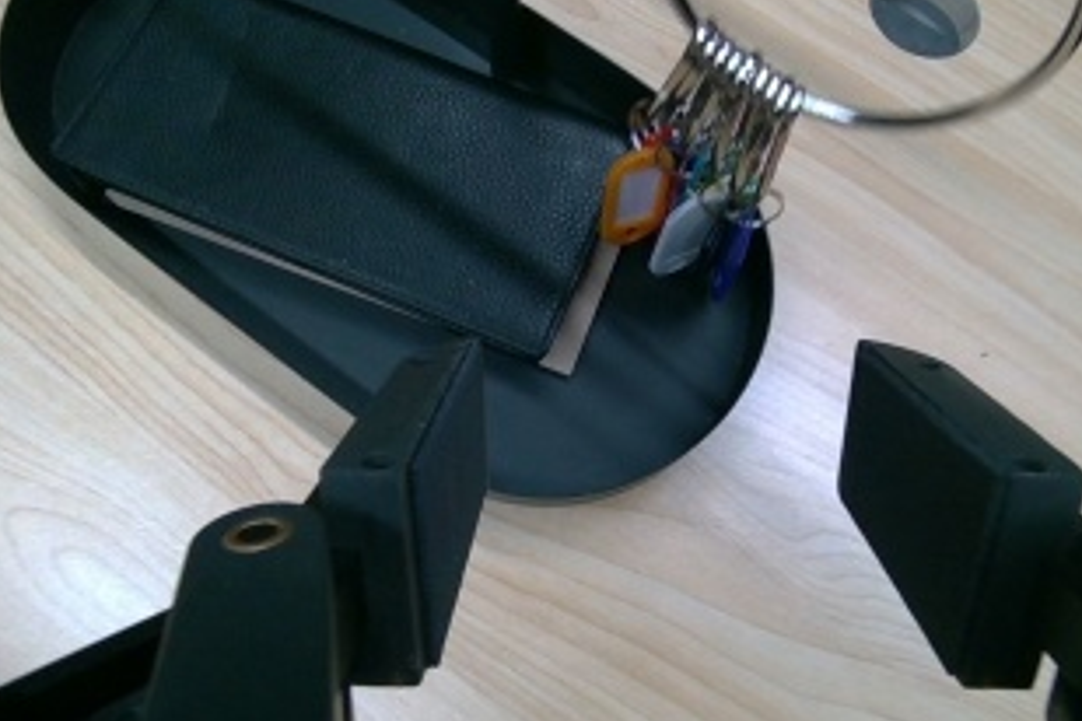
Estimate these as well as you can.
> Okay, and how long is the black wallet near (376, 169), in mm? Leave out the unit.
182
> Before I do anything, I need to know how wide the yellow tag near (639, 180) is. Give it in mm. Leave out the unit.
20
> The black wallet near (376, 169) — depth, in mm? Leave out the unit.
264
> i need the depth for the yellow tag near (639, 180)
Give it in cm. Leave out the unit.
25.2
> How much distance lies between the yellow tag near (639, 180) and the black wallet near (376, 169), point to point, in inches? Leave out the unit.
3.6
